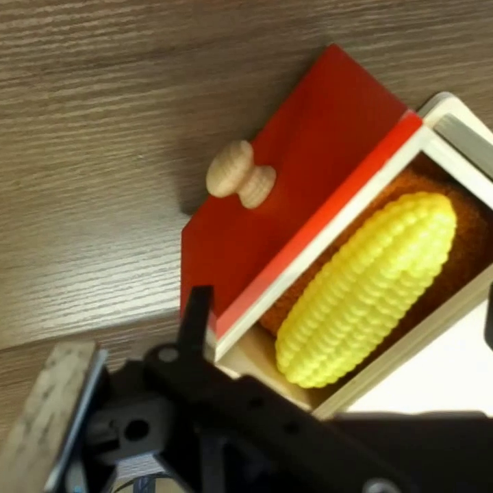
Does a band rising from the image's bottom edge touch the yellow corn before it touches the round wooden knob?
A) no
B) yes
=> B)
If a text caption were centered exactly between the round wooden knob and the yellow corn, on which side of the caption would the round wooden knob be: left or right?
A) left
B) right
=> A)
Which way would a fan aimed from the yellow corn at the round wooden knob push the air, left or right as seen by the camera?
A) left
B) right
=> A)
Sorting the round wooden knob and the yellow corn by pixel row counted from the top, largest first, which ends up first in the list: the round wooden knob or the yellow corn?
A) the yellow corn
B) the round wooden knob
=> A)
